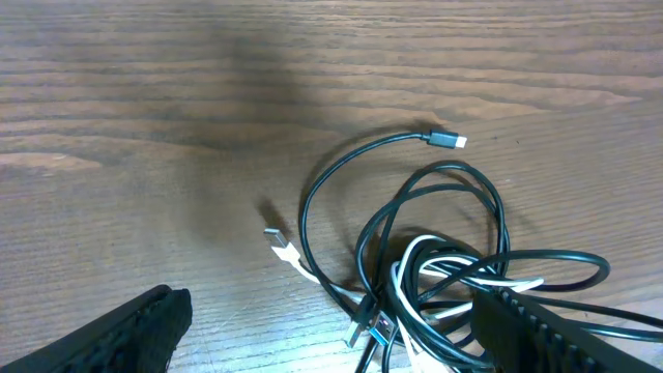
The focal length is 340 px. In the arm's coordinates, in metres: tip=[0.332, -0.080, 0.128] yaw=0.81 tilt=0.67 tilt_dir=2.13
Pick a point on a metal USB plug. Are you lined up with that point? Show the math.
Metal USB plug: pixel (277, 238)
Spot straight below the gripper: (292, 274)
Error right in the picture: about -0.012 m
Error up in the picture: about 0.023 m
Picture right, in the arm's axes = (cos(yaw), sin(yaw)) = (cos(0.81), sin(0.81)) = (0.689, 0.724)
Picture up, in the arm's axes = (-sin(yaw), cos(yaw)) = (-0.724, 0.689)
Move = error right * picture right + error up * picture up = -0.012 * (0.689, 0.724) + 0.023 * (-0.724, 0.689) = (-0.025, 0.007) m
New position = tip + move = (0.332, -0.080) + (-0.025, 0.007) = (0.307, -0.073) m
Length of the move = sqrt((-0.025)^2 + 0.007^2) = 0.026 m
Lined up (within 0.02 m)? 0.026 >= 0.02, so no
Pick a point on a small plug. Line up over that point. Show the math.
Small plug: pixel (448, 140)
Spot straight below the gripper: (292, 274)
Error right in the picture: about 0.106 m
Error up in the picture: about 0.094 m
Picture right, in the arm's axes = (cos(yaw), sin(yaw)) = (cos(0.81), sin(0.81)) = (0.689, 0.724)
Picture up, in the arm's axes = (-sin(yaw), cos(yaw)) = (-0.724, 0.689)
Move = error right * picture right + error up * picture up = 0.106 * (0.689, 0.724) + 0.094 * (-0.724, 0.689) = (0.005, 0.142) m
New position = tip + move = (0.332, -0.080) + (0.005, 0.142) = (0.337, 0.062) m
Length of the move = sqrt(0.005^2 + 0.142^2) = 0.142 m
Lined up before the move (within 0.02 m)? 0.142 >= 0.02, so no
